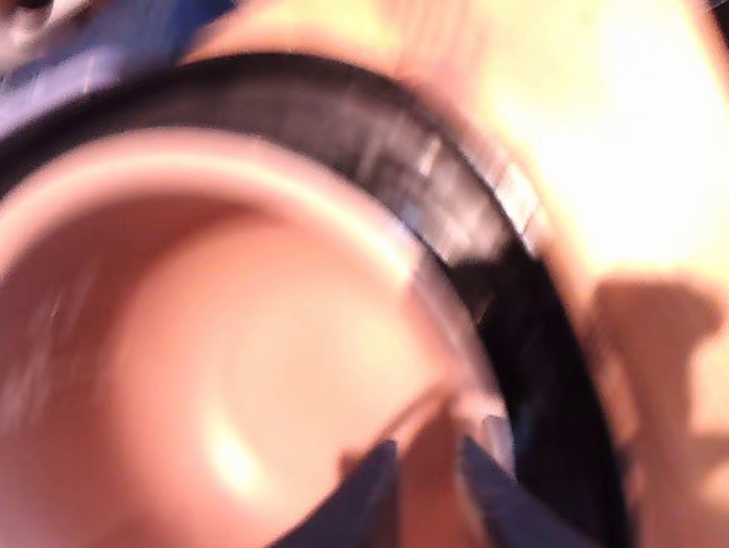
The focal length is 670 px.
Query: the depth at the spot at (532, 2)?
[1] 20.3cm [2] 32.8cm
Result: 2
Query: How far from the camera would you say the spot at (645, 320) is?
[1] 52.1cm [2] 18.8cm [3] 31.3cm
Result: 3
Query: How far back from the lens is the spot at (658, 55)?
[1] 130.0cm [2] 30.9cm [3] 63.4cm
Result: 2
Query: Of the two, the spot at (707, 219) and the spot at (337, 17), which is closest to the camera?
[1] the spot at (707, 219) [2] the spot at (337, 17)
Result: 1
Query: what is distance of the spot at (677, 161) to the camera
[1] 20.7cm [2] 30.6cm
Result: 2
